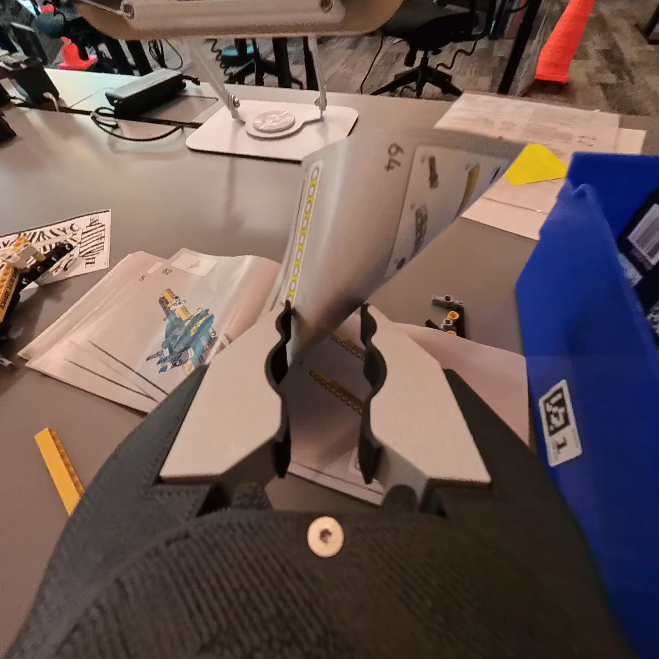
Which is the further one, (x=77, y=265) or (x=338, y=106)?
(x=338, y=106)

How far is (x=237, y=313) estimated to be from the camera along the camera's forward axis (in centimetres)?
21.1

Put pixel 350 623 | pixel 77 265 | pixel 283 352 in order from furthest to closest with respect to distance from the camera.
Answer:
pixel 77 265 → pixel 283 352 → pixel 350 623

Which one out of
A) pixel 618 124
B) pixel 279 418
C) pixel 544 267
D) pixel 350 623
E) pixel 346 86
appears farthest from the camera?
pixel 346 86

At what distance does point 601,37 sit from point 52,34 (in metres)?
4.491

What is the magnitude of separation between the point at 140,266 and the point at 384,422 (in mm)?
306

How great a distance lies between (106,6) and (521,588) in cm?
49.5

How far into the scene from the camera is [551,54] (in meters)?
2.038

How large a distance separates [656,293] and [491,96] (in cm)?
47.2

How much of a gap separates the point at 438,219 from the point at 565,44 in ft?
9.809

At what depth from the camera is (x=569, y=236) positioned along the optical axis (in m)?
0.172

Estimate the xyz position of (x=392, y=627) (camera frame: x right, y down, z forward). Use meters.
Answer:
(0.008, 0.041, 0.040)

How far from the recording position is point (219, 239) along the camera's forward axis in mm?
309

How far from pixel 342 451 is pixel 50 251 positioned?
1.083 ft

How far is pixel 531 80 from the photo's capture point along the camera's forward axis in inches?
83.76

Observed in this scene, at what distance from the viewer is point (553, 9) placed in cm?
322.1

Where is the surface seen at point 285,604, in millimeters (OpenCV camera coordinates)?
(-6, 40, 42)

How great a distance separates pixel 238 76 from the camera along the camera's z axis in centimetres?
230.0

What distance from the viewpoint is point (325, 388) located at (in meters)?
0.210

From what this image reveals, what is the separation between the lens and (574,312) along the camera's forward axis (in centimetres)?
15.8

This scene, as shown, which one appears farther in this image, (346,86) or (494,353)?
(346,86)

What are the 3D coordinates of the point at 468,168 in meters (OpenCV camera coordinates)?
(0.053, -0.062, 0.115)

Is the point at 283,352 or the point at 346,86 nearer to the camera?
the point at 283,352
